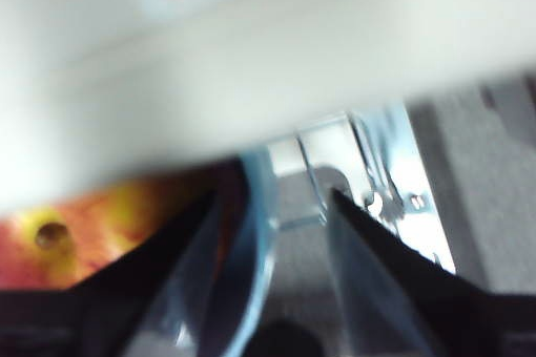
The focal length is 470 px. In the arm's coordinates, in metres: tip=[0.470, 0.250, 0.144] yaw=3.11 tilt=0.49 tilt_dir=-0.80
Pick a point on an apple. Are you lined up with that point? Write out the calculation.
Apple: at (47, 243)
Going straight down, the gripper lands at: (276, 201)
Offset right in the image ≈ -0.054 m
Offset up in the image ≈ -0.011 m
Image right, in the arm's axes = (cos(yaw), sin(yaw)) = (cos(3.11), sin(3.11)) = (-1.000, 0.032)
Image up, in the arm's axes = (-sin(yaw), cos(yaw)) = (-0.032, -1.000)
Move = offset right × image right + offset up × image up = -0.054 × (-1.000, 0.032) + (-0.011) × (-0.032, -1.000) = (0.054, 0.009) m
Target = tip + move = (0.470, 0.250) + (0.054, 0.009) = (0.524, 0.259) m
Distance to move = √(0.054² + 0.009²) = 0.055 m
Lined up (within 0.02 m)? 0.055 ≥ 0.02, so no
